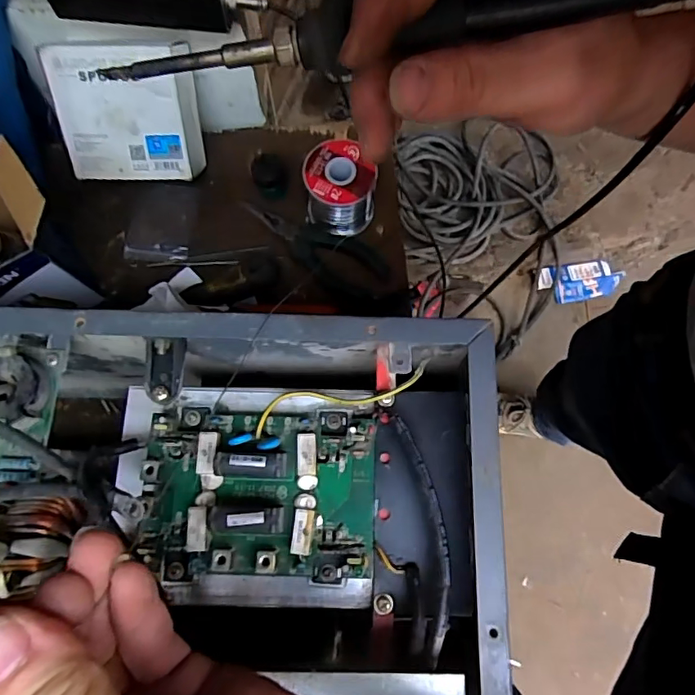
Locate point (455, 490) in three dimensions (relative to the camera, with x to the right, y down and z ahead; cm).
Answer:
(5.9, 7.8, 28.0)

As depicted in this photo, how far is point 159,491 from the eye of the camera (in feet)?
0.901

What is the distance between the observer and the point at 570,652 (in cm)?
106.7

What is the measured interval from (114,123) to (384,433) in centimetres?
33.8

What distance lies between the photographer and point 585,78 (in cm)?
17.8

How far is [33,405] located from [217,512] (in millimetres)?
111

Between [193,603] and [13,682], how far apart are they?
15.8 centimetres

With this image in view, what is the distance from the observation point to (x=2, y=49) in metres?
0.411

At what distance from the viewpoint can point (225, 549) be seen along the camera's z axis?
0.858ft

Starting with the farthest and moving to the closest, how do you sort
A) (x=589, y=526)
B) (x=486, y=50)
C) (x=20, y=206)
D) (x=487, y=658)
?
(x=589, y=526), (x=20, y=206), (x=487, y=658), (x=486, y=50)

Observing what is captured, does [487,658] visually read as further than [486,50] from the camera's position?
Yes

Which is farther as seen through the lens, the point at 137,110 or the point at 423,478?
the point at 137,110

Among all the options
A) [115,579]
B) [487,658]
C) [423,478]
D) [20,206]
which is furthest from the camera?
[20,206]

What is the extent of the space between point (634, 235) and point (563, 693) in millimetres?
1006

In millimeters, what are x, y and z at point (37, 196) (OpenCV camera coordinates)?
(-207, -101, 350)

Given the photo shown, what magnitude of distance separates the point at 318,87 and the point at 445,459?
1105 mm

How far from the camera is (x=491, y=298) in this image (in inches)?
48.35

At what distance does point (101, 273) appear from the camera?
45.9 centimetres

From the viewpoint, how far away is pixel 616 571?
108.6cm

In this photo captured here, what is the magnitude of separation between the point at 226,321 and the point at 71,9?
0.978 feet

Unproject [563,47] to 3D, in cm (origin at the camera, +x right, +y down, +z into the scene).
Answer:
(7.3, -10.2, 17.3)

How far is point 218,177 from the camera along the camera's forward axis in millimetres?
483

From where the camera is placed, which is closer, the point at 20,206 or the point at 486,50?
the point at 486,50
